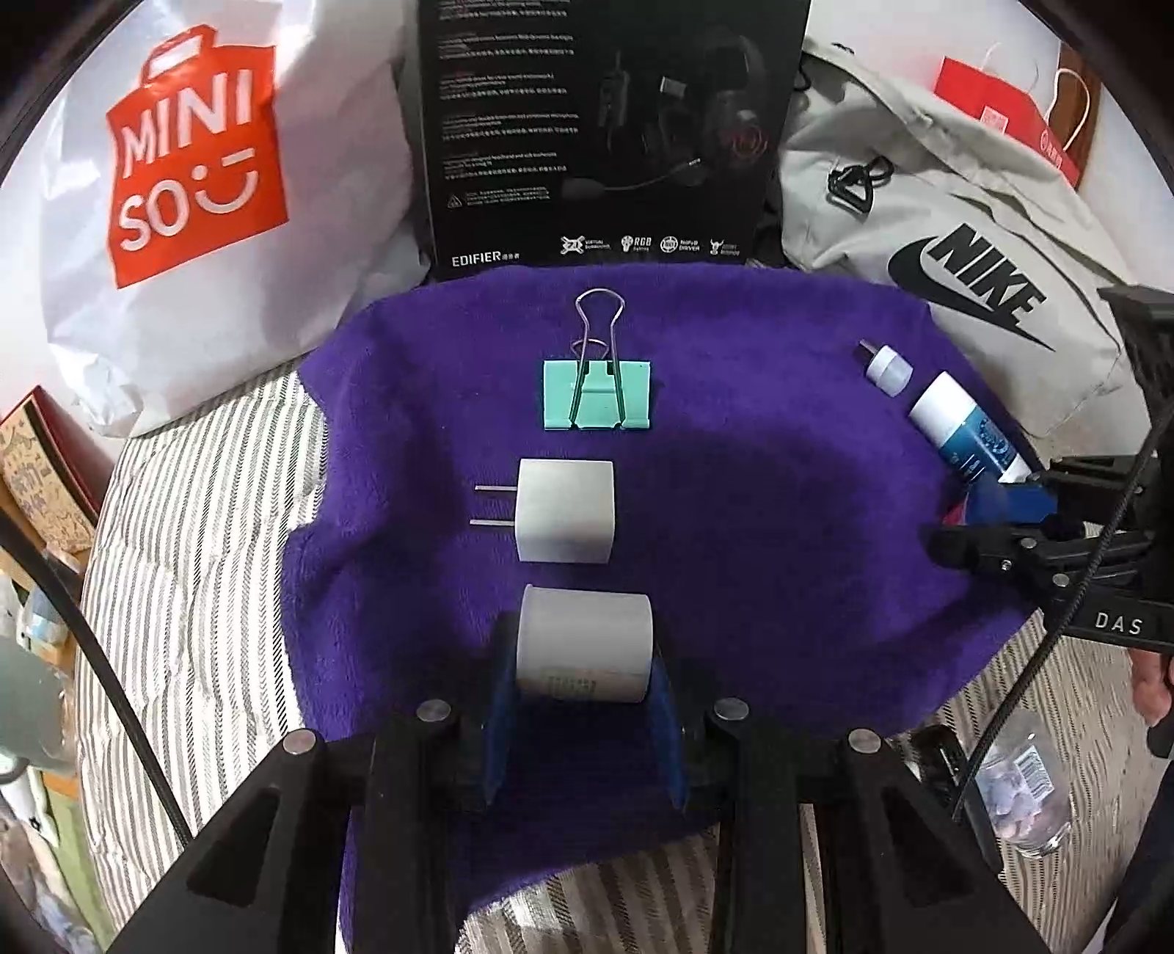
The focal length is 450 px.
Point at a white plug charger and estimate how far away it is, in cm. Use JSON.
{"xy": [565, 511], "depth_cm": 12.5}
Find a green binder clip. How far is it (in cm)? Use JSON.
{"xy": [596, 393], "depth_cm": 16.6}
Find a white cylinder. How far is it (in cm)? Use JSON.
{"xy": [585, 646], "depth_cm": 9.9}
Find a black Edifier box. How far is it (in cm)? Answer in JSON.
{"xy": [602, 133], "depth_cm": 17.4}
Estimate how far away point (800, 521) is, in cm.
15.7
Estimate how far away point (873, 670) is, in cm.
12.7
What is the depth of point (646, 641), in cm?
10.1
